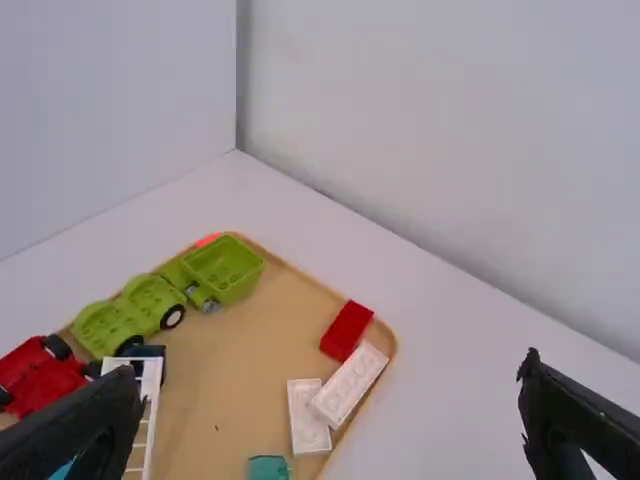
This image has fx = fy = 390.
<question>At what distance from the camera does the spot at (362, 71) appear? Roughly is fine. Reply in plain English.</question>
<answer>The distance between the lens and the spot at (362, 71) is 51 cm.</answer>
<question>Is the spot at (228, 338) nearer than 30 cm to the camera or not? Yes or no?</question>
<answer>No.</answer>
<question>Give me the range from the camera to the spot at (573, 188). Roughly is fine. Reply in plain English.</question>
<answer>Along the camera's viewing axis, the spot at (573, 188) is 44 cm out.</answer>
